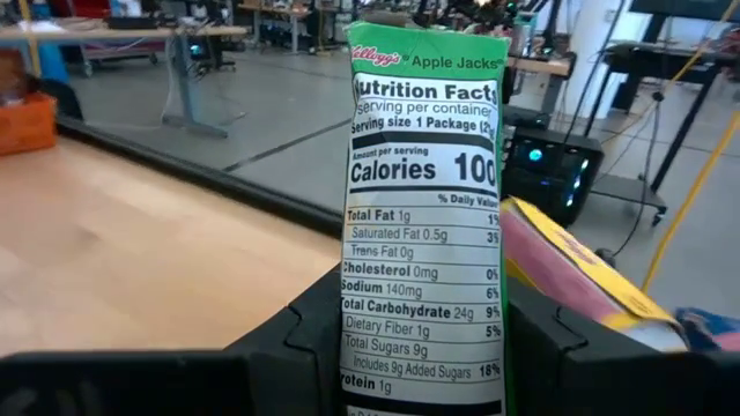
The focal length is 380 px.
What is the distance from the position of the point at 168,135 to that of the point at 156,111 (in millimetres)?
641

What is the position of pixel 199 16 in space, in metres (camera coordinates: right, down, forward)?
(-1.244, -1.401, 2.681)

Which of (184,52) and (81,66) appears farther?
(81,66)

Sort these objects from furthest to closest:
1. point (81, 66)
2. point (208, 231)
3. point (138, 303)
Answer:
1. point (81, 66)
2. point (208, 231)
3. point (138, 303)

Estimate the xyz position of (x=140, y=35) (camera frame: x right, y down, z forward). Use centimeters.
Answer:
(-130.8, -99.2, 209.7)

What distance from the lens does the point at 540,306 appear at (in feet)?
0.242

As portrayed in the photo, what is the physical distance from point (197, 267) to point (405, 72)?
27.2 cm

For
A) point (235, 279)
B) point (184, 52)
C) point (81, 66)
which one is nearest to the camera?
point (235, 279)

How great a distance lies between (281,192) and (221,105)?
11.651ft

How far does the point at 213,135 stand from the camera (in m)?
2.888

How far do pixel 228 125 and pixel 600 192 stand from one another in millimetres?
2812

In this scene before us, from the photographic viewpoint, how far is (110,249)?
0.306 metres

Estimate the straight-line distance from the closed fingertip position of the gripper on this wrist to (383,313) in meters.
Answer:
0.038

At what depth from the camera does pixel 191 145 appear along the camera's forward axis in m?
2.694

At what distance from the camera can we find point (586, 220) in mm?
2238

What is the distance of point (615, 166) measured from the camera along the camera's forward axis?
280.5cm

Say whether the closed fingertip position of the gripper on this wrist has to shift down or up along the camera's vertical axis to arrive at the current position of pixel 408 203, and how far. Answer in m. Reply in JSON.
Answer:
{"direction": "up", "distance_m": 0.020}

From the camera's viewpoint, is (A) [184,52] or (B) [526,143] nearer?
(B) [526,143]

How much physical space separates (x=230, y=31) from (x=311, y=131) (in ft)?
3.098

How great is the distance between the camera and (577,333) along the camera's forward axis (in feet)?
0.205

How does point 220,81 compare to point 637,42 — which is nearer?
point 637,42

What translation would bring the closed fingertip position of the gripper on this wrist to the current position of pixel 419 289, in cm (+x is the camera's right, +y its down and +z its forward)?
(-0.1, -0.3, -3.7)

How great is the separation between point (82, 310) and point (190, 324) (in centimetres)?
7.4

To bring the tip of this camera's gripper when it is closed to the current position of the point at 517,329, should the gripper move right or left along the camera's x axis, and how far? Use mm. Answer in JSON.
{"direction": "right", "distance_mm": 18}

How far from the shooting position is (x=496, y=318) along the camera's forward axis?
0.239 feet

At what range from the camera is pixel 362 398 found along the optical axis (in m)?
0.071

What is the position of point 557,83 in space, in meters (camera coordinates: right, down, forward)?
(1.114, -0.758, 2.223)
